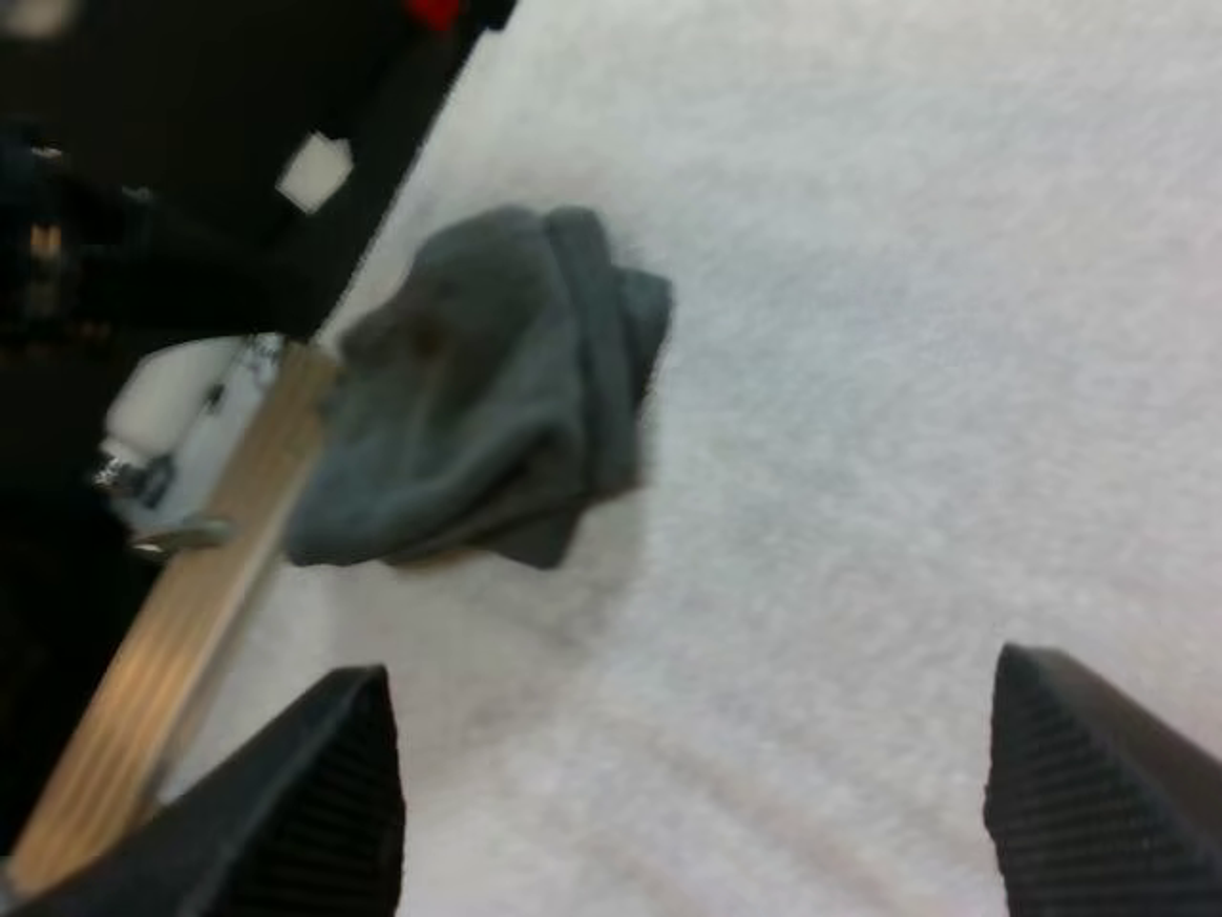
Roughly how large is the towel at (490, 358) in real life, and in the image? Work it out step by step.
Actual size ≈ 15.9 cm
Endpoints: (453, 546), (520, 209)
Apparent size = √((520 - 453)² + (546 - 209)²) = 344 px
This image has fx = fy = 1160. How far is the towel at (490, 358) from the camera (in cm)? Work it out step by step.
Depth = focal length × actual size / apparent size = 1160 × 15.9 / 344 = 53.6 cm
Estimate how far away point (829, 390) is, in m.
0.483
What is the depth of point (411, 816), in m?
0.521
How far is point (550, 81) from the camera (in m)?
0.679
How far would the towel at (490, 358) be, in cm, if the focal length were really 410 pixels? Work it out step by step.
Depth = focal length × actual size / apparent size = 410 × 15.9 / 344 = 19.0 cm
